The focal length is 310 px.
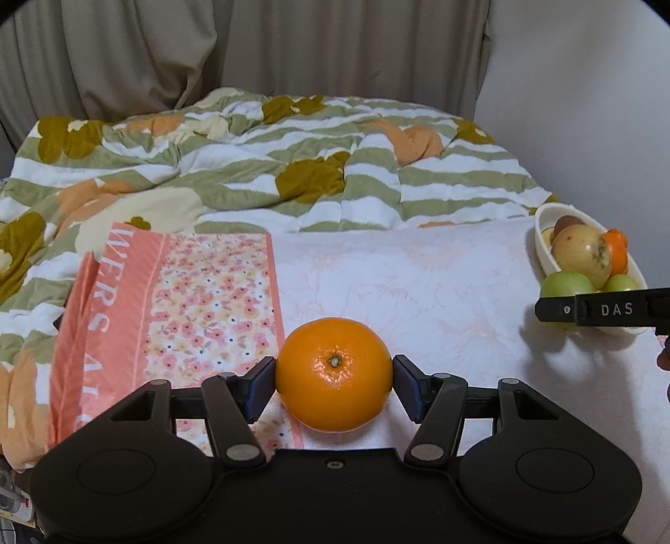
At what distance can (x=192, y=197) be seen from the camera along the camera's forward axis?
0.557 meters

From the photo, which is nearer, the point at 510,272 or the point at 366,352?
the point at 366,352

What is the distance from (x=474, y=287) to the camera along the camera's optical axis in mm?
266

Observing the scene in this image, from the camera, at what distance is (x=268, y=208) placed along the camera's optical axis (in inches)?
23.78

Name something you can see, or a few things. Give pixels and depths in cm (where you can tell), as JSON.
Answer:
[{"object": "white wall", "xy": [586, 84]}, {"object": "pale floral cloth", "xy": [418, 284], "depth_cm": 26.3}]

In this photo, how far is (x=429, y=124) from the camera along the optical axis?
890mm

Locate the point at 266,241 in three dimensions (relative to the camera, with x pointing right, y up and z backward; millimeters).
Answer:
(-70, 51, -310)

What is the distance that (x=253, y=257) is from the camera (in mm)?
279

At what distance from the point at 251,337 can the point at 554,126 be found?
1155 millimetres

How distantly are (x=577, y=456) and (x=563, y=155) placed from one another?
44.68 inches

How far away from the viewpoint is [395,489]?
5.1 cm

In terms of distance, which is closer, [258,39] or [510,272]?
[510,272]

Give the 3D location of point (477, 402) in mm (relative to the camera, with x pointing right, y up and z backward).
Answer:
(50, -39, -97)

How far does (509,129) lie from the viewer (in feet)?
3.226

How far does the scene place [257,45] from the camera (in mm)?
890

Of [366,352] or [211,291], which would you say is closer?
[366,352]

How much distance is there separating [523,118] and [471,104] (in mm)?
325

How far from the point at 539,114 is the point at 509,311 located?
3.400 feet
